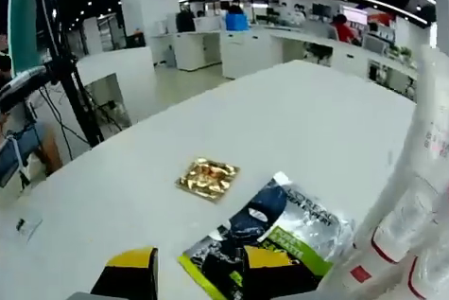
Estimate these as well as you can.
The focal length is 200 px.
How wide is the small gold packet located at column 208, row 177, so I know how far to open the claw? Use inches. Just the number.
2.4
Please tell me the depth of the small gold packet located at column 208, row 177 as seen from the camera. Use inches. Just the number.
10.1
